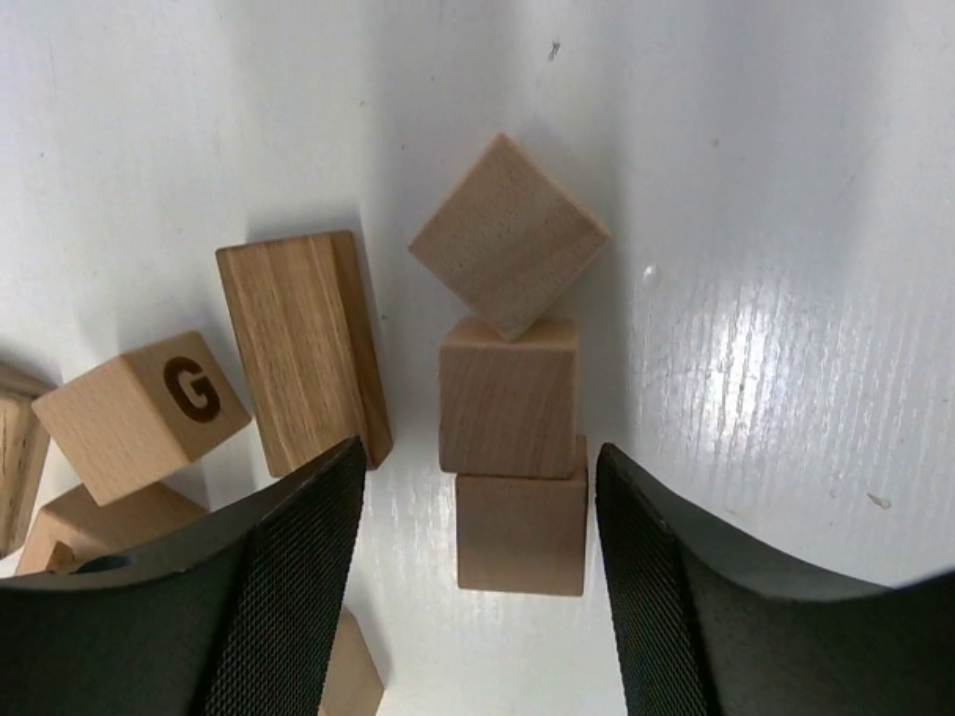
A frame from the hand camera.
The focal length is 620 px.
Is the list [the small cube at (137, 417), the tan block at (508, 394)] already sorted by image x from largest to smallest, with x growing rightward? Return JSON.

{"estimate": "no"}

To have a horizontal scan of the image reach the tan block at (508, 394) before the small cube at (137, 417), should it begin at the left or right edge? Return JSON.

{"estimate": "right"}

